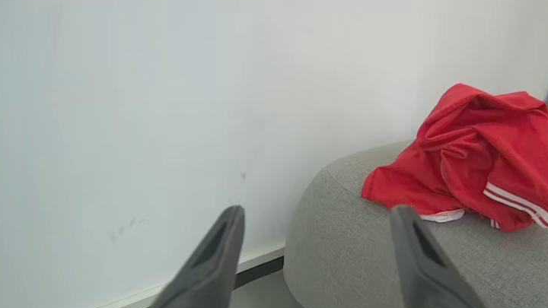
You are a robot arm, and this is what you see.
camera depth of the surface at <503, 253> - 0.376 meters
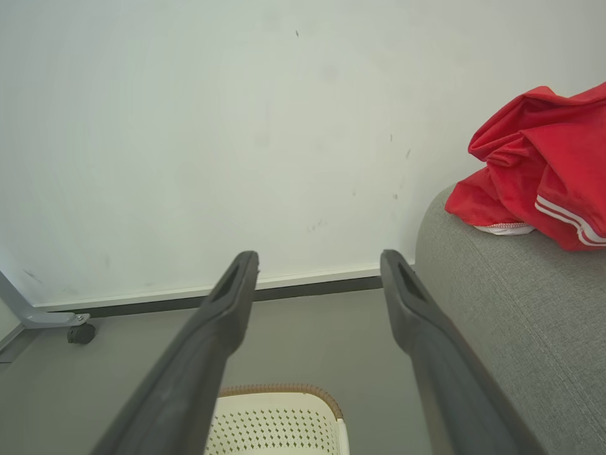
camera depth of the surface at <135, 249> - 0.814 meters
